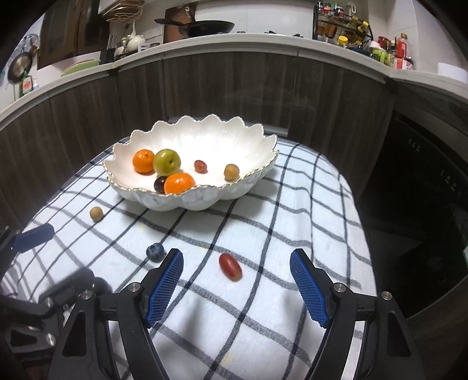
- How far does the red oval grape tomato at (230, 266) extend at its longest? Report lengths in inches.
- 1.3 inches
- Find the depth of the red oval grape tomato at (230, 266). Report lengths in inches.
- 6.5 inches
